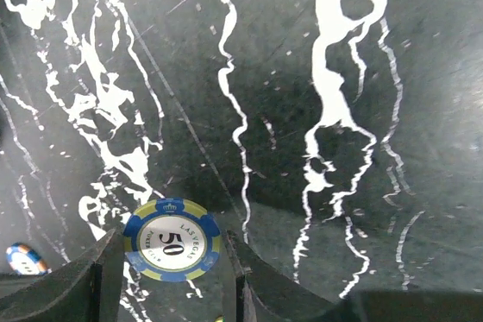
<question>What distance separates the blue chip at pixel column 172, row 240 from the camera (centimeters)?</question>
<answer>14.8 centimeters</answer>
